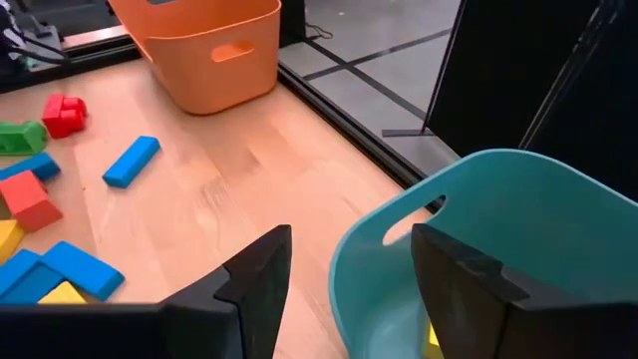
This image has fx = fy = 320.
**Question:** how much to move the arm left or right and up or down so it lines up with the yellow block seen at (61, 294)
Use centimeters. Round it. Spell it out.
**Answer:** Left by twenty-three centimetres, down by thirteen centimetres

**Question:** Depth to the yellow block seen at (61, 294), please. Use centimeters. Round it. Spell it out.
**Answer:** Twenty-seven centimetres

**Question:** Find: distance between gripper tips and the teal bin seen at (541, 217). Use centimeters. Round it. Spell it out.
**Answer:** Nineteen centimetres

